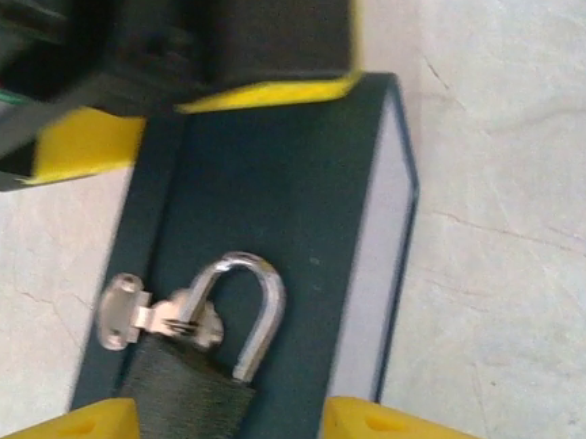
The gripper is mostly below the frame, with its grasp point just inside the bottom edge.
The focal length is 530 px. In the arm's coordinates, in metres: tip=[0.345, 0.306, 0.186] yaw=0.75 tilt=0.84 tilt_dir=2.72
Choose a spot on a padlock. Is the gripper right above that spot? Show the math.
Padlock: at (189, 407)
Going straight down, the gripper lands at: (300, 414)
Error right in the picture: about -0.026 m
Error up in the picture: about 0.002 m
Picture right, in the arm's axes = (cos(yaw), sin(yaw)) = (cos(0.75), sin(0.75)) = (0.732, 0.682)
Picture up, in the arm's axes = (-sin(yaw), cos(yaw)) = (-0.682, 0.732)
Move = error right * picture right + error up * picture up = -0.026 * (0.732, 0.682) + 0.002 * (-0.682, 0.732) = (-0.020, -0.016) m
Target = tip + move = (0.345, 0.306) + (-0.020, -0.016) = (0.325, 0.290) m
Length of the move = sqrt((-0.020)^2 + (-0.016)^2) = 0.026 m
Lined up (within 0.02 m)? 0.026 >= 0.02, so no
